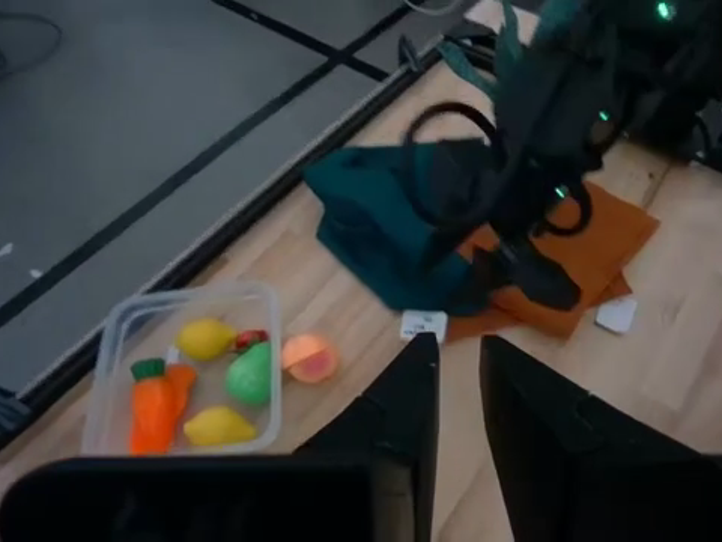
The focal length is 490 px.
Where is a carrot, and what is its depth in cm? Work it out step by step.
Position in the image: (157, 401)
Opposite edges: (132, 405), (178, 406)
Apparent size = √((178 − 132)² + (406 − 405)²) = 46 px
Actual size ≈ 4.2 cm
Distance = focal length × actual size ÷ apparent size = 490 × 4.2 ÷ 46 = 44.7 cm
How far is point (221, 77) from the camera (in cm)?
222.2
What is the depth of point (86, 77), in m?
2.21
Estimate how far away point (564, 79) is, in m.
0.28
